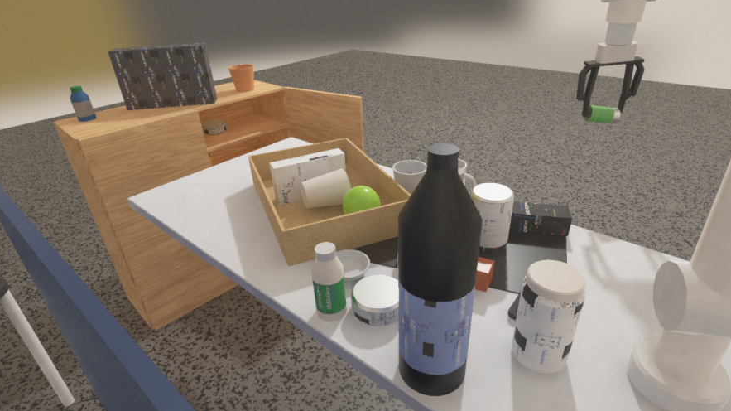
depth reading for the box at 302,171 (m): 0.940
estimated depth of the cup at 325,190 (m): 0.886
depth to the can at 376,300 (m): 0.625
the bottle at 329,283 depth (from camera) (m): 0.603
